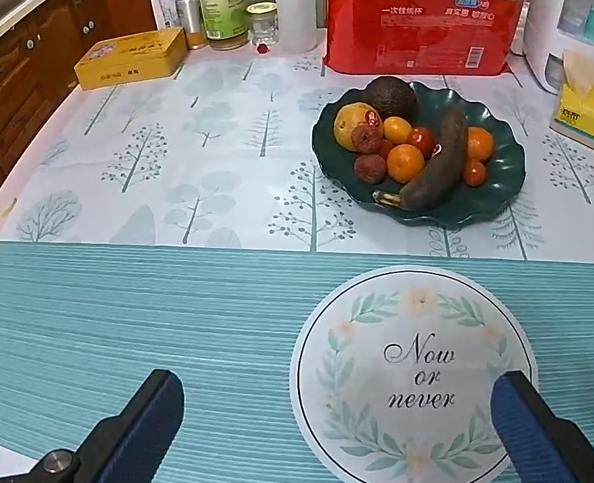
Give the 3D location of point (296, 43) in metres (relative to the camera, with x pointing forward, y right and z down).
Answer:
(0.625, -0.006, -0.320)

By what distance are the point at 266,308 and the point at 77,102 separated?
20.52 inches

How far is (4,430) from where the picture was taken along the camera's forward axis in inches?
11.39

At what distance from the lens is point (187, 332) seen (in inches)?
13.56

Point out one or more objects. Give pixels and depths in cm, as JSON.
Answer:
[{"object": "dark green scalloped plate", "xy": [505, 183], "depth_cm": 40.7}, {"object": "blackened banana", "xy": [437, 173], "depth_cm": 38.6}, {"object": "avocado", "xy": [390, 96], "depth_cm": 44.8}, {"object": "yellow tin", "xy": [132, 58], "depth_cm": 59.4}, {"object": "round printed emblem", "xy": [413, 380], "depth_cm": 30.4}]

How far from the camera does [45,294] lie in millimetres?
379

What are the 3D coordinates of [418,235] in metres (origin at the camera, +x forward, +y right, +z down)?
(0.391, 0.117, -0.006)

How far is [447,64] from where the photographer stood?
55.7 centimetres

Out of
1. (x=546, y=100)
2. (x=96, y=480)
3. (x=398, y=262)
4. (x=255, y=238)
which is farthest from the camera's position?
(x=546, y=100)

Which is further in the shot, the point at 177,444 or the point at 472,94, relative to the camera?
the point at 472,94

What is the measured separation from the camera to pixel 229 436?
0.29 metres

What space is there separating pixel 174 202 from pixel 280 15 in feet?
1.20

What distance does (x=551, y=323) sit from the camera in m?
0.32

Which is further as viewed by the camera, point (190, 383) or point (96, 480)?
point (190, 383)

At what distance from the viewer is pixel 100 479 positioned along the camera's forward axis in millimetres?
67

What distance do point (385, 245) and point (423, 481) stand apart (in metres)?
0.21

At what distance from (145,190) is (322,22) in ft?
1.52

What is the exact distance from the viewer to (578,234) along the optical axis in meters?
0.38
